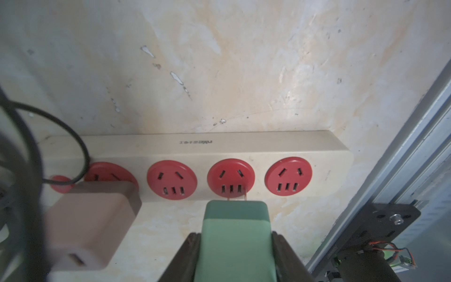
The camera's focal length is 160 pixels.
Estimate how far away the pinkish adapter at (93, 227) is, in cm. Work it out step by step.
Physical size ≈ 4.9 cm
Endpoints: (92, 181), (94, 269)
Apparent size = √((94 - 92)² + (269 - 181)²) = 88 px
Depth = focal length × physical size / apparent size = 160 × 4.9 / 88 = 8.9 cm
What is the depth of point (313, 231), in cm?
21.9
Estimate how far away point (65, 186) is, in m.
0.109
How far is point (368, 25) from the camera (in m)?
0.098
